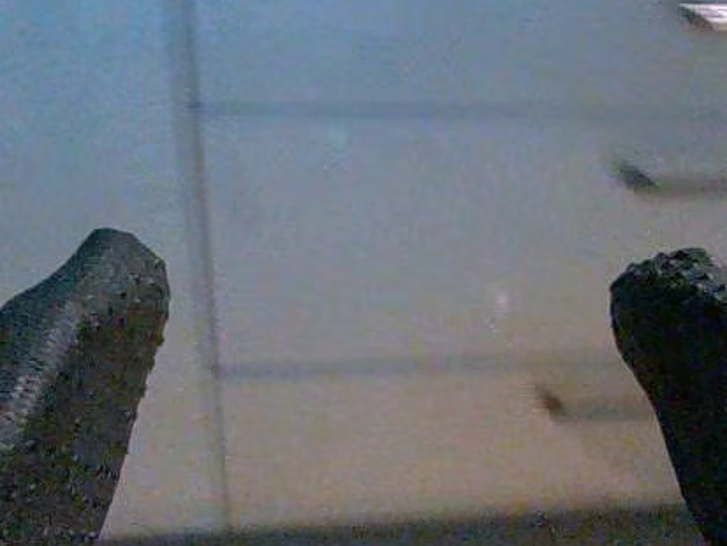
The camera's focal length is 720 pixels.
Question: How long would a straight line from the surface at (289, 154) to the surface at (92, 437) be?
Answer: 44.2 centimeters

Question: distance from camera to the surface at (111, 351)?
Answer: 8.0 centimeters

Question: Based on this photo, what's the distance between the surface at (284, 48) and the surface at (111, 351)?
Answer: 40.7 centimeters

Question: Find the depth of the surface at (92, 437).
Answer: 7.6 centimeters

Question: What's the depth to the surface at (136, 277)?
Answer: 8.8 centimeters

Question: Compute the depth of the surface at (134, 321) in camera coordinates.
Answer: 8.7 centimeters

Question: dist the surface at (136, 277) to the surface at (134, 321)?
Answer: 0.6 centimeters

